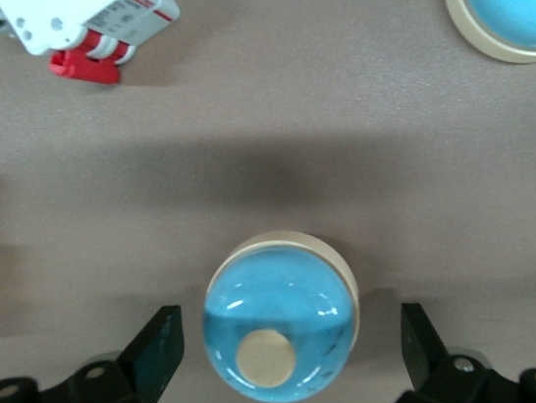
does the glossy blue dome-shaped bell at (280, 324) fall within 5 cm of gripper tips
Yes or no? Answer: Yes
